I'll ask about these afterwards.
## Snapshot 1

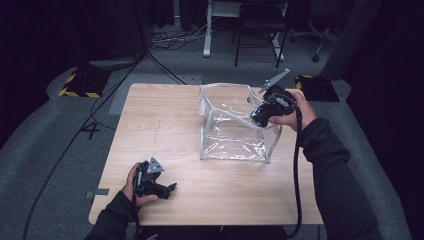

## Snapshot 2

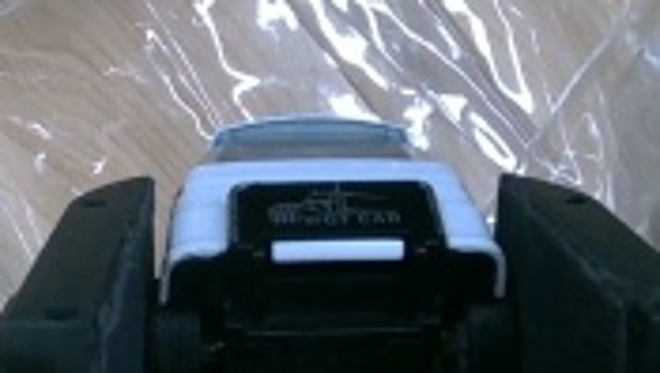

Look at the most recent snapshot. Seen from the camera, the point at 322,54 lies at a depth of 0.307 m.
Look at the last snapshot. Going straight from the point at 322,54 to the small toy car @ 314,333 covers 0.226 m.
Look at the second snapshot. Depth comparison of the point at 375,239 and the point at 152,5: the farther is the point at 152,5.
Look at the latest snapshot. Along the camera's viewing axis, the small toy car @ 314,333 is 0.091 m out.
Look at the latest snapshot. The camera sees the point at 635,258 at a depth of 0.084 m.
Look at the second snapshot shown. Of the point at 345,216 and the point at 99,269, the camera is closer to the point at 99,269.
